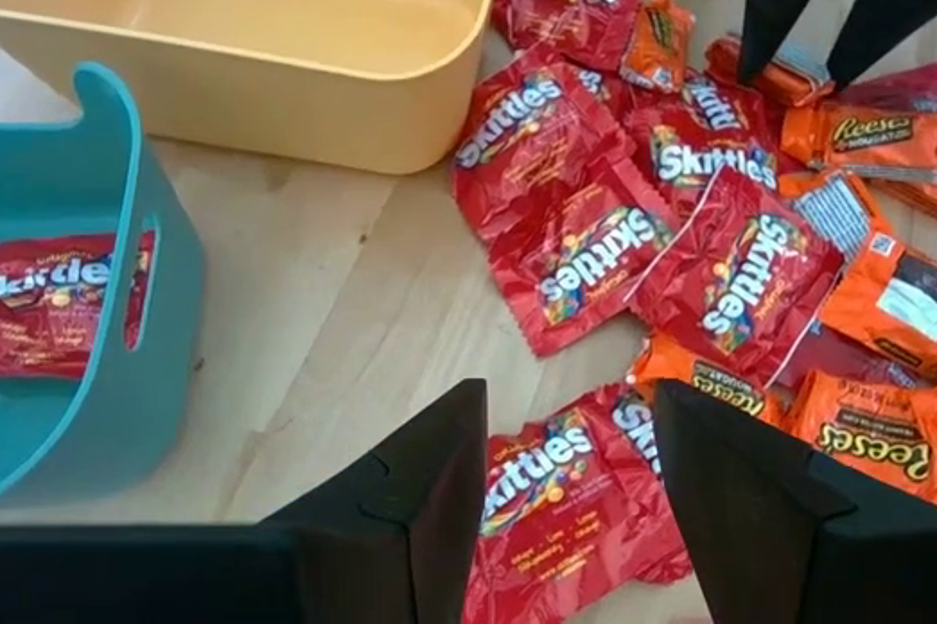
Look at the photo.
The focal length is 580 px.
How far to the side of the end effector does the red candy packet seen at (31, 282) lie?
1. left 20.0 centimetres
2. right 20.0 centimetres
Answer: 1
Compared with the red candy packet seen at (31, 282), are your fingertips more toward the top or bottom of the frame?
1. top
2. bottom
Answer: 2
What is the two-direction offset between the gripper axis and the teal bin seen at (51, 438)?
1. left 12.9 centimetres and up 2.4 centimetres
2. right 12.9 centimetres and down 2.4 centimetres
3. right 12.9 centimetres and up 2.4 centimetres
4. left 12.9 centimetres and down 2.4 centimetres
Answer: 4
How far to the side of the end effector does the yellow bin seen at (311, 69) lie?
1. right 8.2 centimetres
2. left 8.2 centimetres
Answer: 2
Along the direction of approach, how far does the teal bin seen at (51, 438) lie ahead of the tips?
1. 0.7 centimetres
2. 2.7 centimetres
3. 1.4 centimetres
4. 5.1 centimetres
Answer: 2
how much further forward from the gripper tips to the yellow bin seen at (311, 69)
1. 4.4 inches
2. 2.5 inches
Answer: 1
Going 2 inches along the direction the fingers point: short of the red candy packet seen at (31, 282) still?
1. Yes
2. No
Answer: 1
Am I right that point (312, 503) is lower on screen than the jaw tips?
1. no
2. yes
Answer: 2
